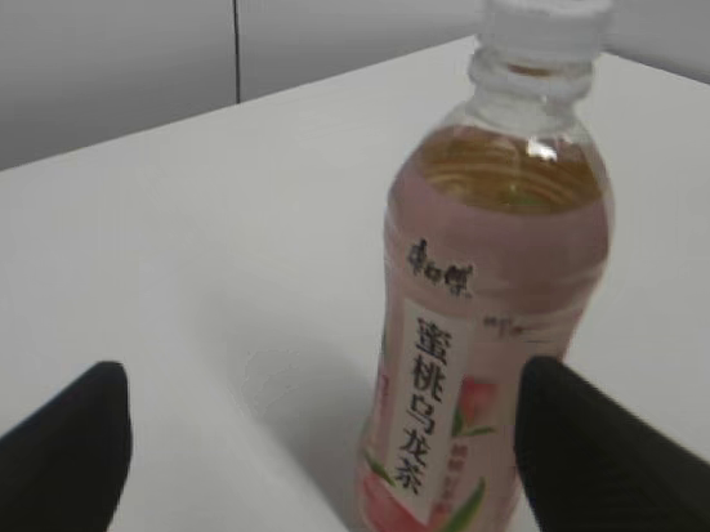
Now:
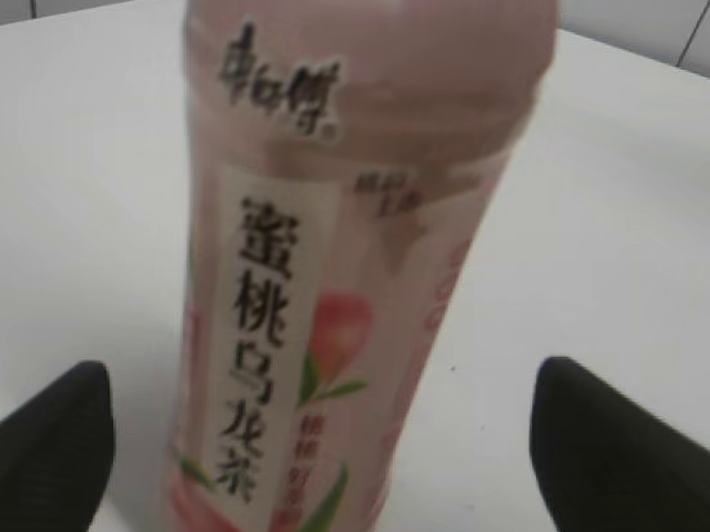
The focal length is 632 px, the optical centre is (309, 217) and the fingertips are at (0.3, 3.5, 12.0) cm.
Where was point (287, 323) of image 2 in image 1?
[444, 389]
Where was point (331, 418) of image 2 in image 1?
[472, 448]
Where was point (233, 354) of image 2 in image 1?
[409, 401]
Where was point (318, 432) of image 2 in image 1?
[464, 455]
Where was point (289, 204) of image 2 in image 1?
[445, 326]
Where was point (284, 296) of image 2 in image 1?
[442, 373]
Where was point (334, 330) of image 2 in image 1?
[473, 396]
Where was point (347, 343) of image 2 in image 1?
[481, 404]
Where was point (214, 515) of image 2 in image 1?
[393, 501]
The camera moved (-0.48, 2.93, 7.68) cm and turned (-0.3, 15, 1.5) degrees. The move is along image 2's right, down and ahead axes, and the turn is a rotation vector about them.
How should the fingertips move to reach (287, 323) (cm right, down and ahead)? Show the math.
Match in image 1: (444, 389)
Lens distortion: small
With the camera's turn undone = (444, 389) rotated by (0.3, -15, -1.5) degrees = (281, 380)
Disparity in y = 380 - 323 = 57 px
Pixels from centre = 380 - 217 = 163 px
Depth = (focal length * move down - pixels from centre * move ahead) / disparity = (632 * 2.93 - 163 * 7.68) / 57 = (1851.76 - 1251.84) / 57 = 599.92 / 57 = 10.5 cm
Right of the camera = (x - centre x) * depth / focal length = (287 - 309) * 10.5 / 632 = -0.4 cm
Down from the camera = (y - centre y) * depth / focal length = (323 - 217) * 10.5 / 632 = 1.8 cm
From the fingertips = (right, down, depth) - fingertips = (-0.4, 1.8, 10.5) - (0.3, 3.5, 12.0) = (-0.7, -1.7, -1.5) cm
Between the fingers? no
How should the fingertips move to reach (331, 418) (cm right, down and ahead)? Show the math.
Match in image 1: (472, 448)
Lens distortion: small, but there's too little parallax to triangulate reliably
Depth by eye ≈ 11.6 cm
Right of the camera = (x - centre x) * depth / focal length = (331 - 309) * 11.6 / 632 = 0.4 cm
Down from the camera = (y - centre y) * depth / focal length = (418 - 217) * 11.6 / 632 = 3.7 cm
From the fingertips = (right, down, depth) - fingertips = (0.4, 3.7, 11.6) - (0.3, 3.5, 12.0) = (0.1, 0.2, -0.4) cm
Between the fingers? yes
